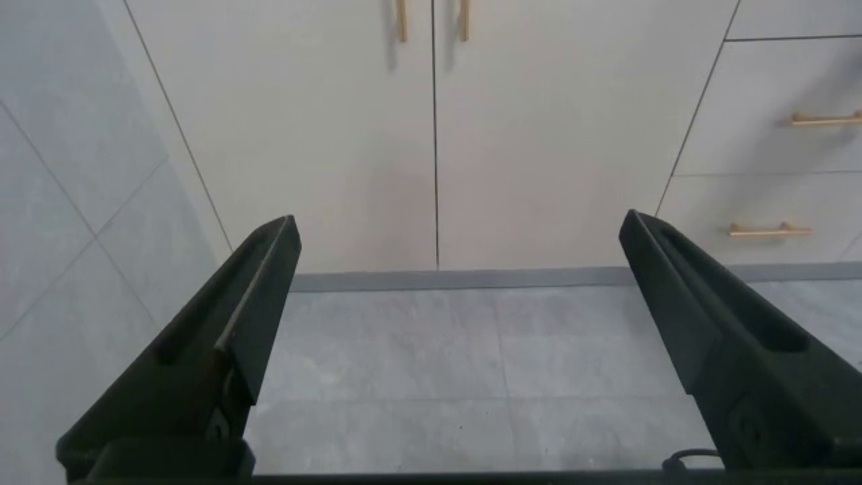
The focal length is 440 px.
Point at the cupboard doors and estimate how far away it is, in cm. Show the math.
Position in the image: (540, 121)
Opposite edges: (438, 134), (684, 134)
Span in the image = 684 - 438 = 246 px
Actual span ~ 40.3 cm
Distance from the camera = focal length * actual span / span in the image = 440 * 40.3 / 246 = 72.1 cm
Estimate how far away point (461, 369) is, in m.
0.872
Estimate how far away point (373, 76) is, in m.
0.632
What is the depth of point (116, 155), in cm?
58.3
